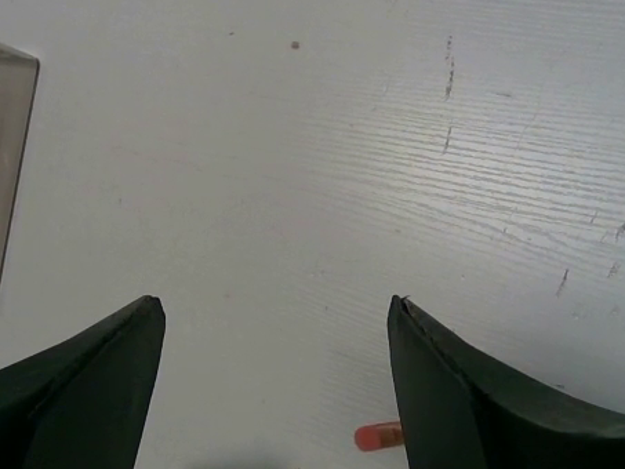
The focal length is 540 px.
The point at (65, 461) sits 8.6 centimeters from the camera.
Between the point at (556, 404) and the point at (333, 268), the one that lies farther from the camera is the point at (333, 268).
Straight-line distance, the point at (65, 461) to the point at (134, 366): 3.7 centimeters.
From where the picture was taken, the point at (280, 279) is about 36.7 centimeters away.
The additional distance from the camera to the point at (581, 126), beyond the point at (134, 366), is 17.2 centimeters.
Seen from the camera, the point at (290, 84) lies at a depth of 37.3 centimeters.
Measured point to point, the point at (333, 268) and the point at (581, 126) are 16.4 centimeters apart.
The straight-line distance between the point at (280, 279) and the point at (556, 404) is 29.5 centimeters.
